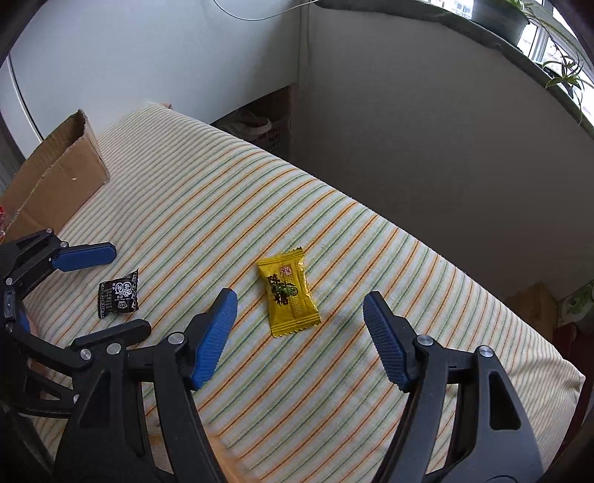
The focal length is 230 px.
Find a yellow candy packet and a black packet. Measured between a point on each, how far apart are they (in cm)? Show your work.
Yellow candy packet: at (291, 305), depth ≈ 11.9 cm
Black packet: at (118, 294), depth ≈ 11.2 cm
Gap across the image ≈ 11.4 cm
Depth gap = 11.9 - 11.2 = 0.7 cm
Straight-line distance = √(gap across the image² + depth gap²) = √(11.4² + 0.7²) = 11.4 cm
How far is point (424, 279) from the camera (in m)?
0.13
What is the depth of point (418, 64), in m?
0.32
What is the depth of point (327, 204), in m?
0.16
